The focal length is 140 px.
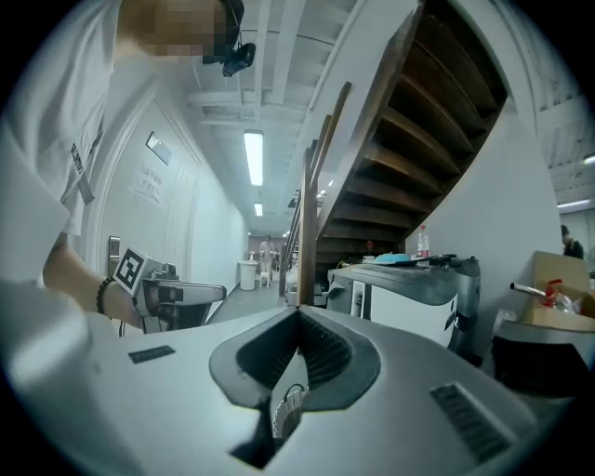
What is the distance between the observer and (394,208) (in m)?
1.33

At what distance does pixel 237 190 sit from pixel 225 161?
1.00 m

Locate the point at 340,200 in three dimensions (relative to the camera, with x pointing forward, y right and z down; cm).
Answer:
(107.5, 32.7, -28.1)

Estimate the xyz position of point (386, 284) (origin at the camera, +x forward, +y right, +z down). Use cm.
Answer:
(50.1, 35.0, 19.5)

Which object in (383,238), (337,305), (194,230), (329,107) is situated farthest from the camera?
(383,238)

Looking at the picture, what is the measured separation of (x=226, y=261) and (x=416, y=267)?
295.6 cm

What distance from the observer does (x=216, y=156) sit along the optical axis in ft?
5.29

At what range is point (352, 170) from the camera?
87.8 centimetres

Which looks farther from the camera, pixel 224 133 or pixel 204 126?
pixel 224 133

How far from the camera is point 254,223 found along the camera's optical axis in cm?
427.8

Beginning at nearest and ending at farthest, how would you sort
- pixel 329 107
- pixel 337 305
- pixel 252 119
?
pixel 337 305 → pixel 329 107 → pixel 252 119

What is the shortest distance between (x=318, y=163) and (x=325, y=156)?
98mm

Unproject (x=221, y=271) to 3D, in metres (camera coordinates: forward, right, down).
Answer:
(2.408, -1.455, 0.661)

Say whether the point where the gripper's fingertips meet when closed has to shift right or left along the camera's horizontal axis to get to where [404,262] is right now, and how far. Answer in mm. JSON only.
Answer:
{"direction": "right", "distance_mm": 531}

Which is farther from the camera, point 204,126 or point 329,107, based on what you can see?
point 204,126

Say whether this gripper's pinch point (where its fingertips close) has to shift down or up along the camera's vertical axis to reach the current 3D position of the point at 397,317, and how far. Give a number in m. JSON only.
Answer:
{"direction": "down", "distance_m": 0.254}

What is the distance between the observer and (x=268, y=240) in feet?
13.67

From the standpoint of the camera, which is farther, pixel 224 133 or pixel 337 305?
pixel 224 133

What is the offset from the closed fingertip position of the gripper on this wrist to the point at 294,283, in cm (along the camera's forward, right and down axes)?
(169.1, -6.1, 57.0)

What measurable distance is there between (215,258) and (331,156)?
218.8 centimetres

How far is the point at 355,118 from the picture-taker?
0.87m

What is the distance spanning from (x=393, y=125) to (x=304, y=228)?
3.694 ft

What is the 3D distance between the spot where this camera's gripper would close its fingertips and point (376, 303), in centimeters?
56.9

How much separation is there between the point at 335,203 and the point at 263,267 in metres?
3.53

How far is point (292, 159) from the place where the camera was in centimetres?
183.6

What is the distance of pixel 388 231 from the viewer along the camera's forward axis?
5.372 feet

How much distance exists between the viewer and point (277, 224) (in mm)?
4390
